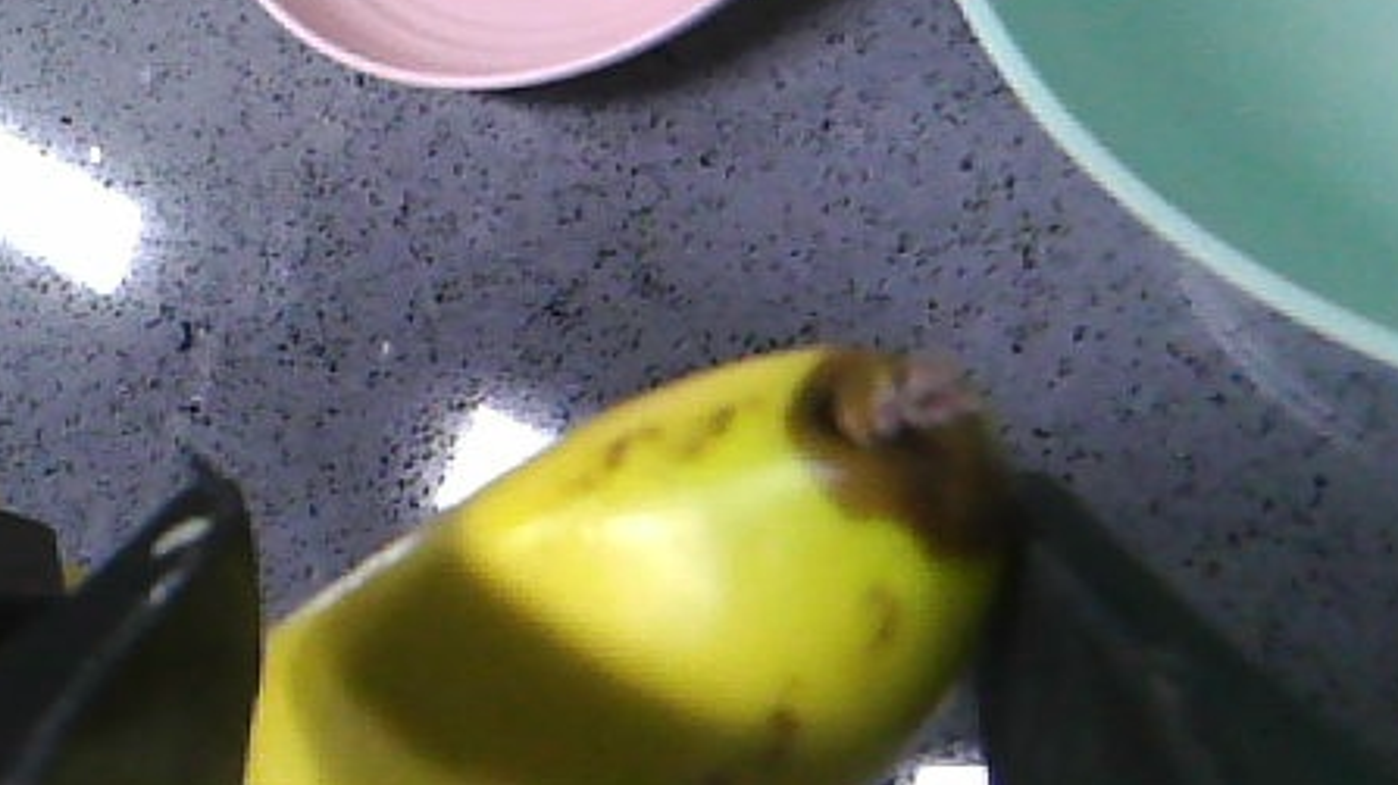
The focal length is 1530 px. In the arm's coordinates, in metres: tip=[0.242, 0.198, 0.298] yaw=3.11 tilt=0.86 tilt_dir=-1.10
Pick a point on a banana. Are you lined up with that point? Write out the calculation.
Banana: at (630, 670)
Going straight down, the gripper lands at: (612, 586)
Error right in the image ≈ 0.004 m
Error up in the image ≈ -0.006 m
Image right, in the arm's axes = (cos(yaw), sin(yaw)) = (cos(3.11), sin(3.11)) = (-1.000, 0.032)
Image up, in the arm's axes = (-sin(yaw), cos(yaw)) = (-0.032, -1.000)
Move = error right · image right + error up · image up = 0.004 · (-1.000, 0.032) + (-0.006) · (-0.032, -1.000) = (-0.004, 0.006) m
Goal = tip + move = (0.242, 0.198) + (-0.004, 0.006) = (0.238, 0.204) m
Length of the move = √((-0.004)² + 0.006²) = 0.007 m
Lined up (within 0.02 m)? 0.007 < 0.02, so yes
